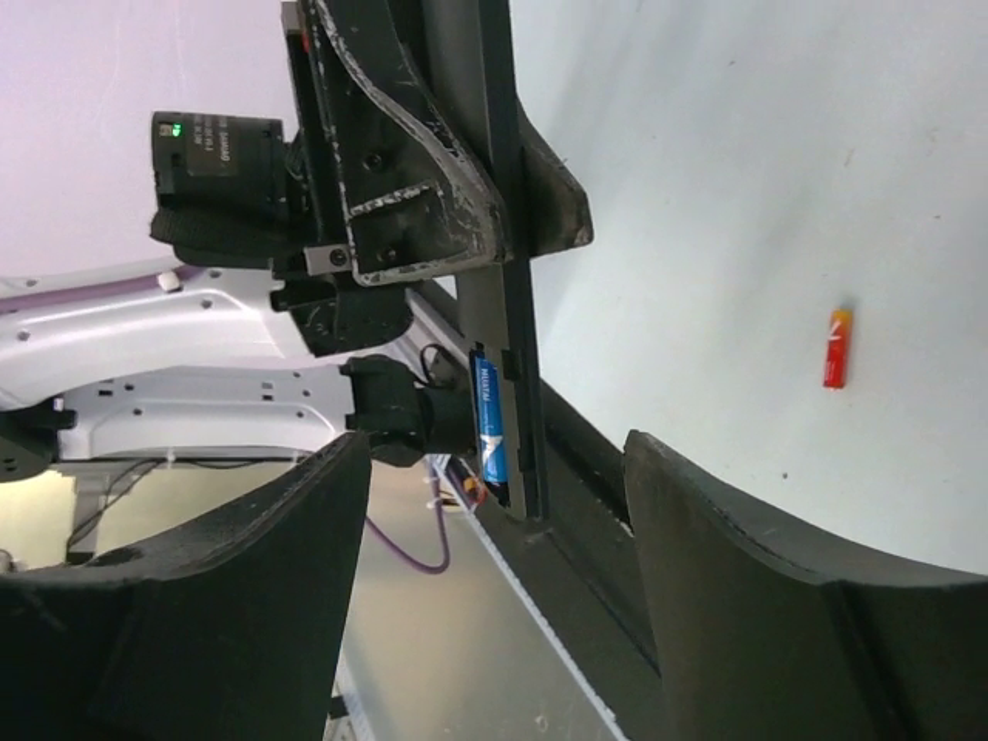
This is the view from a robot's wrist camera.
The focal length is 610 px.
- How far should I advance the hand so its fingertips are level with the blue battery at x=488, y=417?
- Approximately 2.4 centimetres
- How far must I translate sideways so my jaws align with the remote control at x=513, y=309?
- Right: 0.4 centimetres
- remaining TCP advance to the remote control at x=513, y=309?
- Approximately 3.1 centimetres
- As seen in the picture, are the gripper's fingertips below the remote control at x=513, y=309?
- Yes
